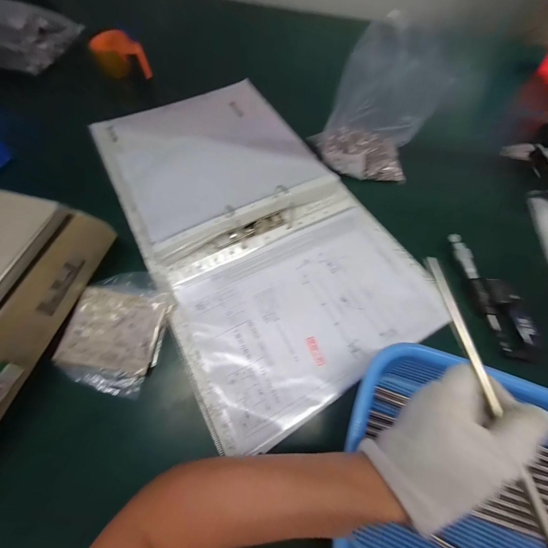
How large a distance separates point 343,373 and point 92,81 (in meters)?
0.96

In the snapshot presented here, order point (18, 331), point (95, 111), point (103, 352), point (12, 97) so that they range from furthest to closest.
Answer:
point (95, 111)
point (12, 97)
point (103, 352)
point (18, 331)

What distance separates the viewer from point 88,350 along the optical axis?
305mm

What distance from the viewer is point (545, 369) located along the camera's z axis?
0.35m

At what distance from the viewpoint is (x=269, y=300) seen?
346 millimetres

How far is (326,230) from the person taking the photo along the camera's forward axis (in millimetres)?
398

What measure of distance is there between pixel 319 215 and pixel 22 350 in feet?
1.31

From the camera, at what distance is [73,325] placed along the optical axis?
0.32 metres

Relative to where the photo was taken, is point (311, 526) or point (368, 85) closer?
point (311, 526)

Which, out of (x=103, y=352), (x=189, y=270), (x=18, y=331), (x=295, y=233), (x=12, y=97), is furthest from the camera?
(x=12, y=97)

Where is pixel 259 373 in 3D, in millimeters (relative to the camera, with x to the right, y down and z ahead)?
(-17, 116, 302)

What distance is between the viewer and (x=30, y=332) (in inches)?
10.62

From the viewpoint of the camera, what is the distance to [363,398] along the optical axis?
0.24 m

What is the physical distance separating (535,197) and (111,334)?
26.53 inches

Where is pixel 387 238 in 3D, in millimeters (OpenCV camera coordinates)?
(175, -54, 401)

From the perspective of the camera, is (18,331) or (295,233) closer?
(18,331)

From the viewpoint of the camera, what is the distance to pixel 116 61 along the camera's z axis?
538mm

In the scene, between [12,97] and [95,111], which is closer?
[12,97]

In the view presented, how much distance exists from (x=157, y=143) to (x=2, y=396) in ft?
1.36

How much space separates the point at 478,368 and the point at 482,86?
47.39 inches

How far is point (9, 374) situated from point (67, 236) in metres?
0.15

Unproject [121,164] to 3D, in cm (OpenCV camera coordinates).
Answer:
(-25.1, -17.9, 42.6)

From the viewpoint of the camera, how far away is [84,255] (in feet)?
1.05
